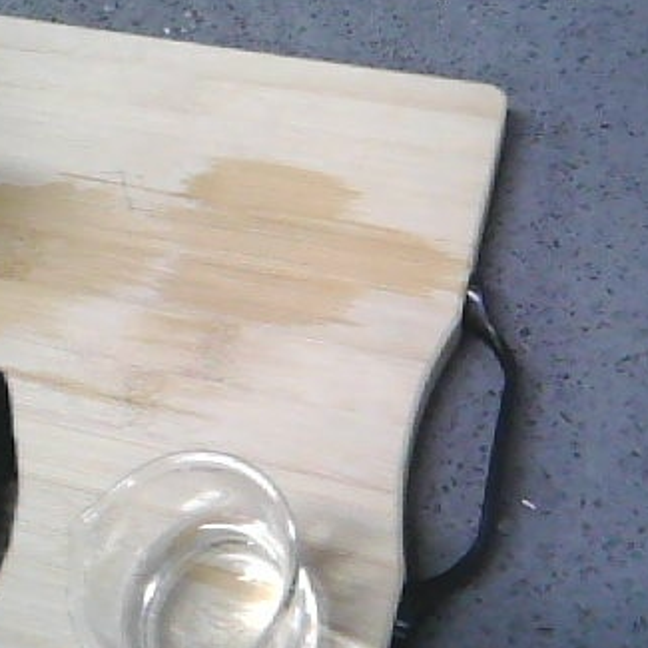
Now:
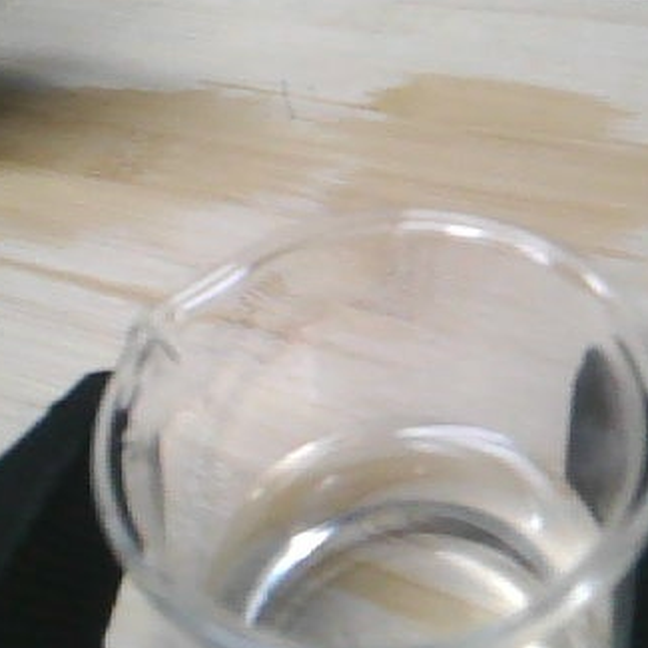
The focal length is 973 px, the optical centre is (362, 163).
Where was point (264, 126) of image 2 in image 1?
[111, 219]
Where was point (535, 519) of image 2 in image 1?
[272, 542]
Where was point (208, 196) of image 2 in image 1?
[80, 290]
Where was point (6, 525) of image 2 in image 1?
on the gripper
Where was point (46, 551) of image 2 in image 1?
on the gripper
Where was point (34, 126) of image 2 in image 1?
out of view
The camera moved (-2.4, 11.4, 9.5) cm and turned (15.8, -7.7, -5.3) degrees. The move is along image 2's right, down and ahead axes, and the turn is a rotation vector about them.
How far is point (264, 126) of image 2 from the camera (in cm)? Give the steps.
In image 1: (111, 219)
Lens distortion: small
Corrected for the turn = (111, 219) rotated by (-15.8, 7.7, 5.3) degrees = (221, 476)
Shift in y = 476 - 126 = 350 px
Pixels from centre = 476 - 163 = 313 px
Depth = (focal length * move down - pixels from centre * move ahead) / shift = (973 * 11.4 - 313 * 9.5) / 350 = (11092.2 - 2973.5) / 350 = 8118.7 / 350 = 23.2 cm
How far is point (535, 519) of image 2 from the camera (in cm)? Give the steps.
In image 1: (272, 542)
Lens distortion: small
Corrected for the turn = (272, 542) rotated by (-15.8, 7.7, 5.3) degrees = (346, 888)
Shift in y = 888 - 519 = 369 px
Pixels from centre = 888 - 163 = 725 px
Depth = (focal length * move down - pixels from centre * move ahead) / shift = (973 * 11.4 - 725 * 9.5) / 369 = (11092.2 - 6887.5) / 369 = 4204.7 / 369 = 11.4 cm
